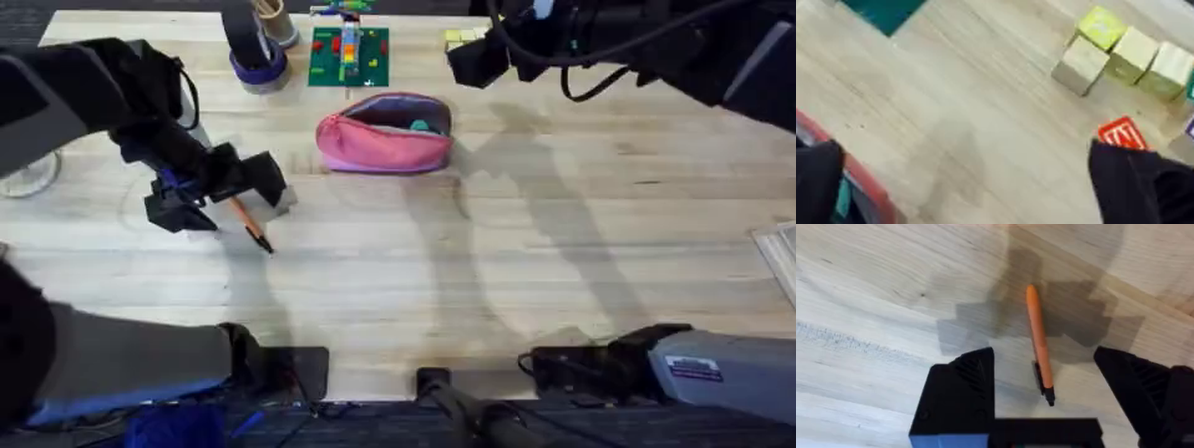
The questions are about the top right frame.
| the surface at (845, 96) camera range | 408 mm |
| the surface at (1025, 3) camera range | 465 mm |
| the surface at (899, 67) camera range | 425 mm |
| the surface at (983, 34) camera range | 448 mm |
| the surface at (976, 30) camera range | 448 mm |
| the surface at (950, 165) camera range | 402 mm |
